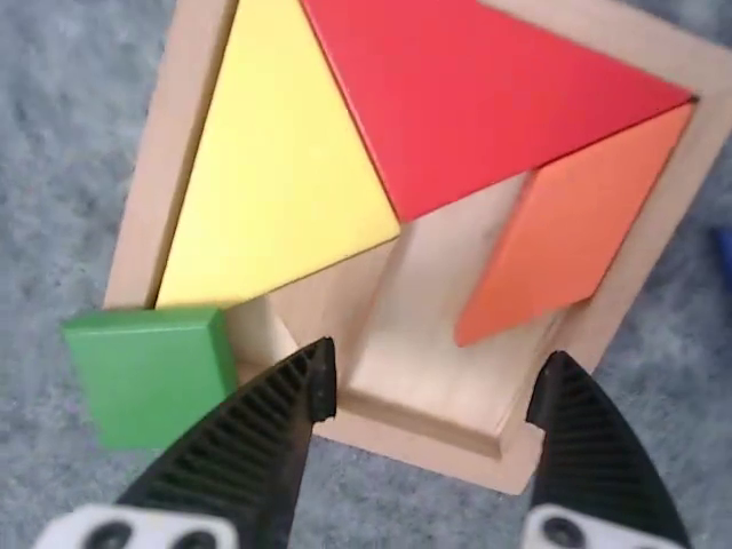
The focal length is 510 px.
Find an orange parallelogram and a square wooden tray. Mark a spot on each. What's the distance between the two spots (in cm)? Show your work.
Orange parallelogram: at (561, 235), depth ≈ 12.2 cm
Square wooden tray: at (146, 219), depth ≈ 12.0 cm
Difference in the image plane ≈ 9.7 cm
Depth difference = 12.2 − 12.0 = 0.2 cm
Total distance = √(difference in the image plane² + depth difference²) = √(9.7² + 0.2²) = 9.7 cm
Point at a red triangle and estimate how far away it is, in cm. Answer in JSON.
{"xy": [480, 93], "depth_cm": 11.2}
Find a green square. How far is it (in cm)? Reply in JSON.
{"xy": [150, 371], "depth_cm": 12.0}
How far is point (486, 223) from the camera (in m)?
0.127
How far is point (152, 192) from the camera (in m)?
0.118
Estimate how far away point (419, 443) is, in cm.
13.9
